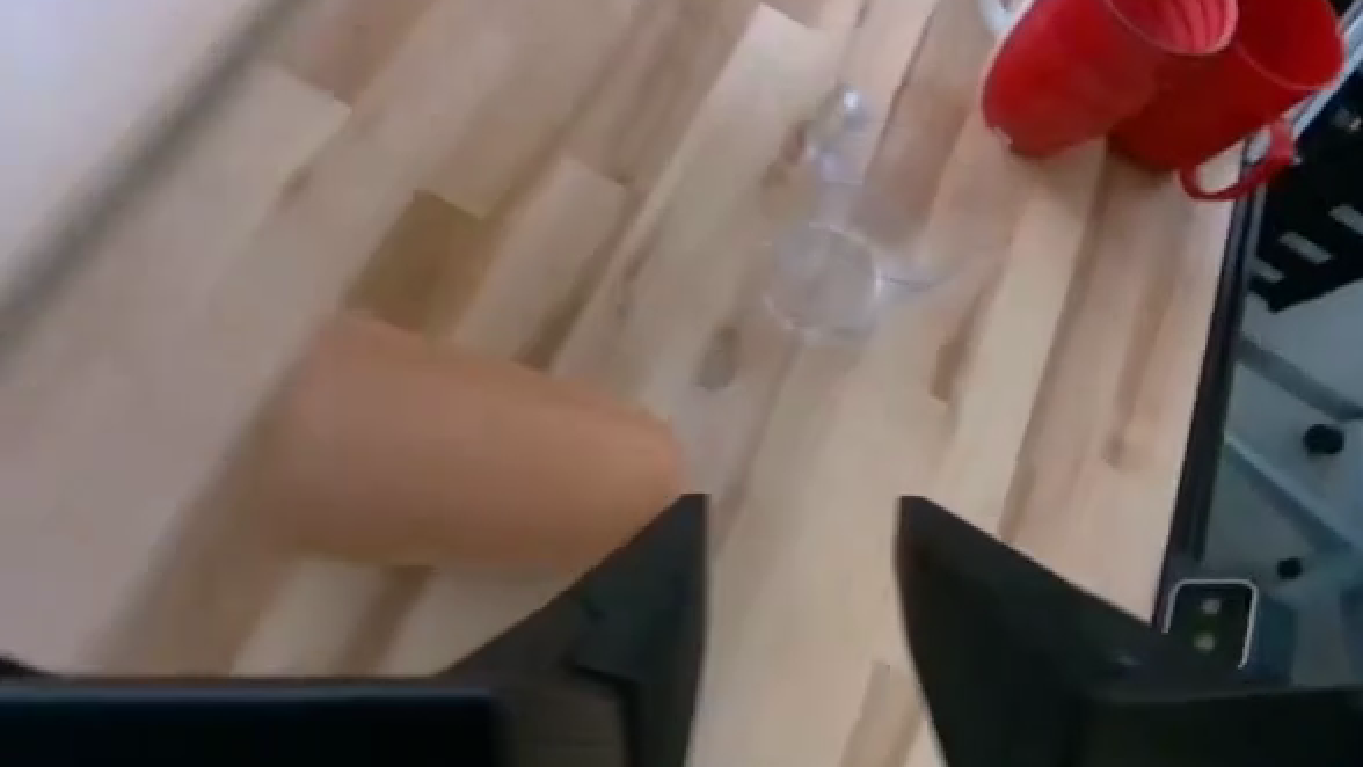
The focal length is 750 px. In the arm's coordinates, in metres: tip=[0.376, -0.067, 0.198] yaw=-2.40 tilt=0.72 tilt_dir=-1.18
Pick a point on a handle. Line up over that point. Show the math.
Handle: at (1280, 156)
Going straight down, the gripper lands at: (627, 607)
Error right in the image ≈ 0.308 m
Error up in the image ≈ 0.218 m
Image right, in the arm's axes = (cos(yaw), sin(yaw)) = (cos(-2.40), sin(-2.40)) = (-0.737, -0.675)
Image up, in the arm's axes = (-sin(yaw), cos(yaw)) = (0.675, -0.737)
Move = error right * image right + error up * image up = 0.308 * (-0.737, -0.675) + 0.218 * (0.675, -0.737) = (-0.080, -0.369) m
New position = tip + move = (0.376, -0.067) + (-0.080, -0.369) = (0.296, -0.436) m
Length of the move = sqrt((-0.080)^2 + (-0.369)^2) = 0.378 m
Lined up already (within 0.02 m)? 0.378 >= 0.02, so no
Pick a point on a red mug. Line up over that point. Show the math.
Red mug: at (1280, 63)
Going straight down, the gripper lands at: (627, 607)
Error right in the image ≈ 0.325 m
Error up in the image ≈ 0.279 m
Image right, in the arm's axes = (cos(yaw), sin(yaw)) = (cos(-2.40), sin(-2.40)) = (-0.737, -0.675)
Image up, in the arm's axes = (-sin(yaw), cos(yaw)) = (0.675, -0.737)
Move = error right * image right + error up * image up = 0.325 * (-0.737, -0.675) + 0.279 * (0.675, -0.737) = (-0.051, -0.425) m
New position = tip + move = (0.376, -0.067) + (-0.051, -0.425) = (0.325, -0.492) m
Length of the move = sqrt((-0.051)^2 + (-0.425)^2) = 0.428 m
Lined up already (within 0.02 m)? 0.428 >= 0.02, so no
